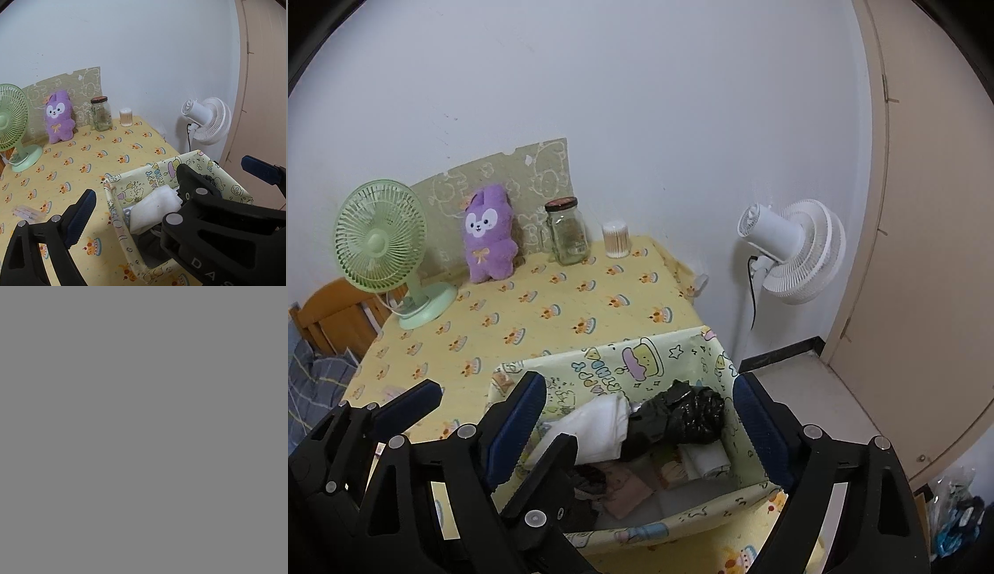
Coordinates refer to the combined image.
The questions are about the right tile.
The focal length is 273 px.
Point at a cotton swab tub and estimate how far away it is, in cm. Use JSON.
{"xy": [617, 239], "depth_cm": 58.0}
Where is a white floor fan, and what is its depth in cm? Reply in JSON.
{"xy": [795, 252], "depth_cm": 58.2}
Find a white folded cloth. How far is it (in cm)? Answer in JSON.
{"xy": [593, 428], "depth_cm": 18.8}
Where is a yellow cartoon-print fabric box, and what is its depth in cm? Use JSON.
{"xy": [641, 358], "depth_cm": 23.4}
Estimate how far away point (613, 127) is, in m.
0.54
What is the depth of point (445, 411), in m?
0.28
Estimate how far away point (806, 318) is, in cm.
106.5
